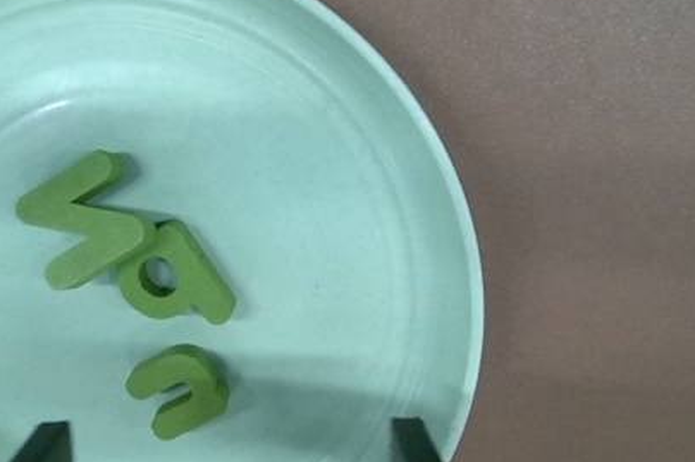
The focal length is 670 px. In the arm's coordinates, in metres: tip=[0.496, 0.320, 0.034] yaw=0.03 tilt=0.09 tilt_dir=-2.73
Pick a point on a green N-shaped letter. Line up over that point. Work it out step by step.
Green N-shaped letter: pixel (55, 206)
Going straight down, the gripper lands at: (246, 382)
Error right in the picture ≈ -0.050 m
Error up in the picture ≈ 0.055 m
Picture right, in the arm's axes = (cos(yaw), sin(yaw)) = (cos(0.03), sin(0.03)) = (1.000, 0.030)
Picture up, in the arm's axes = (-sin(yaw), cos(yaw)) = (-0.030, 1.000)
Move = error right × picture right + error up × picture up = -0.050 × (1.000, 0.030) + 0.055 × (-0.030, 1.000) = (-0.052, 0.053) m
New position = tip + move = (0.496, 0.320) + (-0.052, 0.053) = (0.444, 0.373) m
Length of the move = √((-0.052)² + 0.053²) = 0.074 m
Lined up before moving (within 0.02 m)? 0.074 ≥ 0.02, so no
